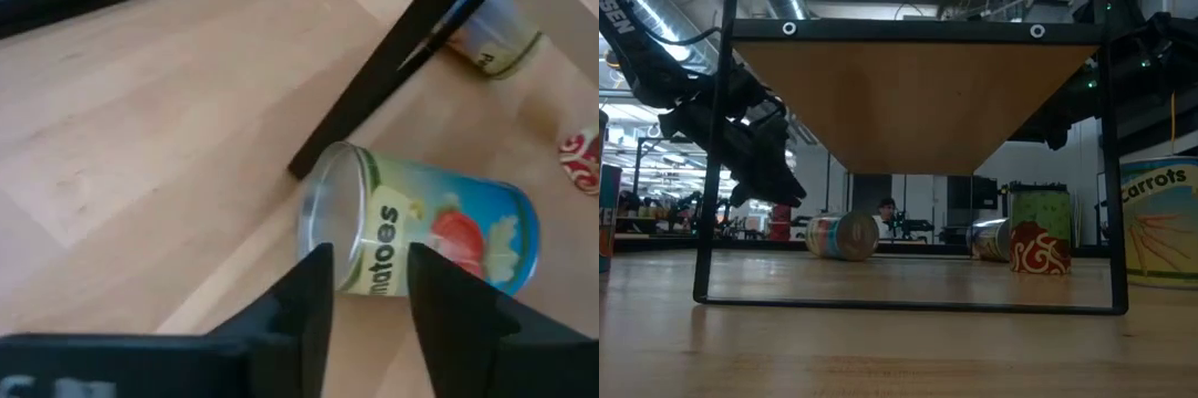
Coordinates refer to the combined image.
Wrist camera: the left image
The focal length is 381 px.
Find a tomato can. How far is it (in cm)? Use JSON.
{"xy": [425, 231], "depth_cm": 14.3}
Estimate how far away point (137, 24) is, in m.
0.216
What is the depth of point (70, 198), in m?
0.161
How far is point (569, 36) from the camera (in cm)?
10.0
